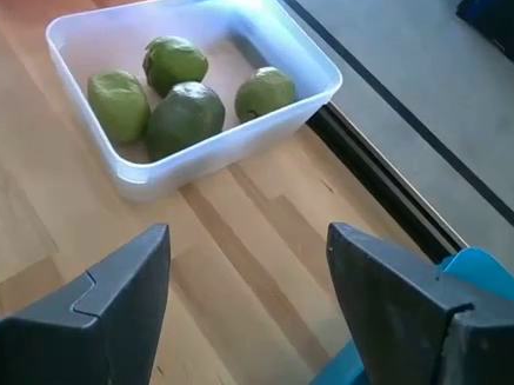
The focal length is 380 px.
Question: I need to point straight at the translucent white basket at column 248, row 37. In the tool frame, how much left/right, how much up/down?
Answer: 0.6 in right, 2.0 in up

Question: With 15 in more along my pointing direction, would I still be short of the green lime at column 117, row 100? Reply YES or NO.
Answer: NO

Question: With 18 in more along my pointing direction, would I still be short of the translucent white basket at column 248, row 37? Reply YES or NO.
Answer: NO

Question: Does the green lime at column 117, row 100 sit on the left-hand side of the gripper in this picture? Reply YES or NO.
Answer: YES

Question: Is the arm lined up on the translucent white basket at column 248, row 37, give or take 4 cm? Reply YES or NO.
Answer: NO

